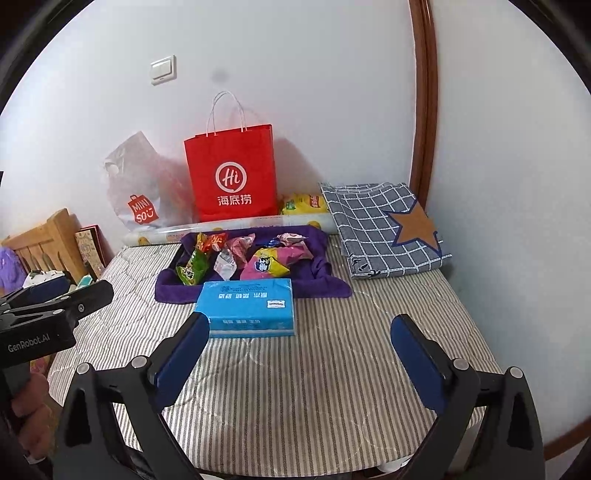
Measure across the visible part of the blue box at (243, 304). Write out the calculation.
Actual size ≈ 9.2 cm
Endpoints: (242, 280), (245, 337)
Size in the image = √((245 − 242)² + (337 − 280)²) = 57 px
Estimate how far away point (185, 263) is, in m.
0.484
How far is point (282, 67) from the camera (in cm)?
48.0
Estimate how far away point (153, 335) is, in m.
0.335
